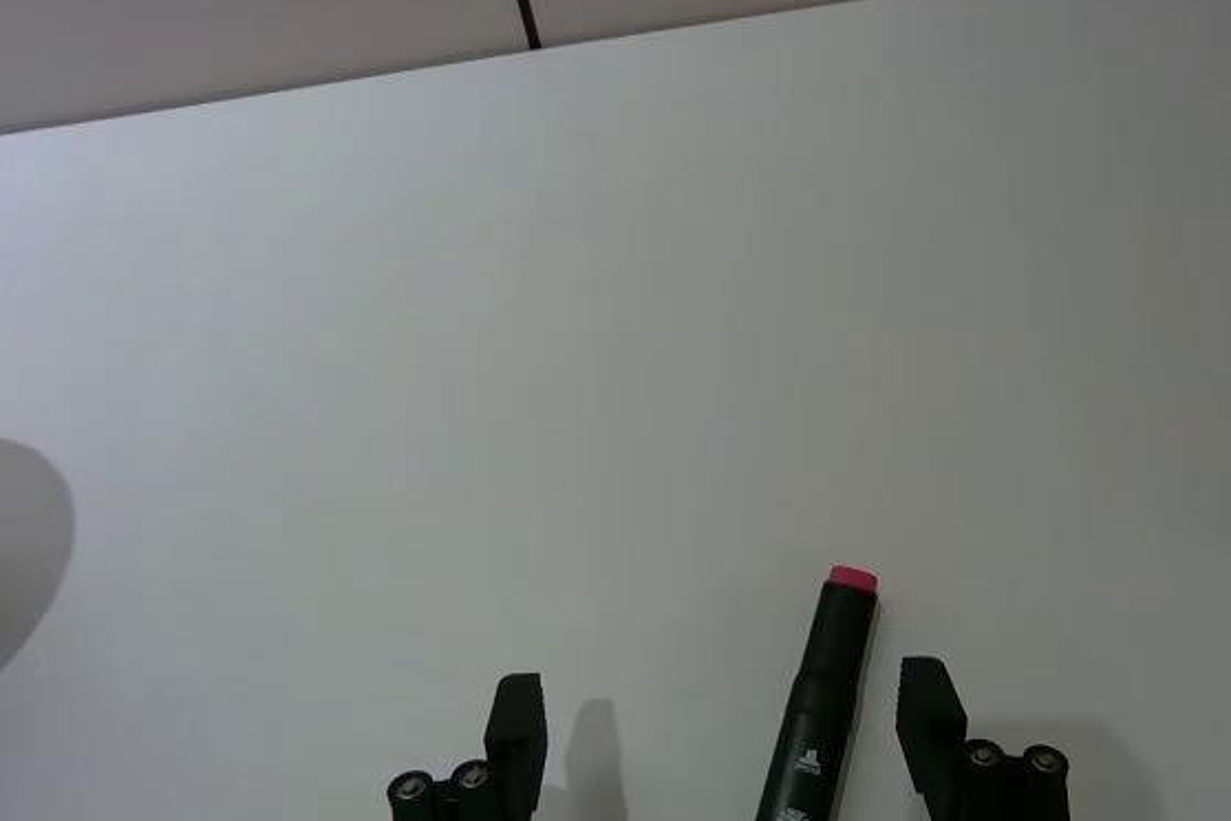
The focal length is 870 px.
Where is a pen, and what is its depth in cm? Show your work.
Pixel: (812, 733)
Opposite edges: (783, 714), (853, 733)
Span in the image = √((853 − 783)² + (733 − 714)²) = 73 px
Actual span ≈ 1.7 cm
Depth = focal length × actual span ÷ span in the image = 870 × 1.7 ÷ 73 = 20.3 cm
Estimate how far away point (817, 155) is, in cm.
30.6
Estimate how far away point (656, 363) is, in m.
0.268
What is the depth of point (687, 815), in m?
0.206
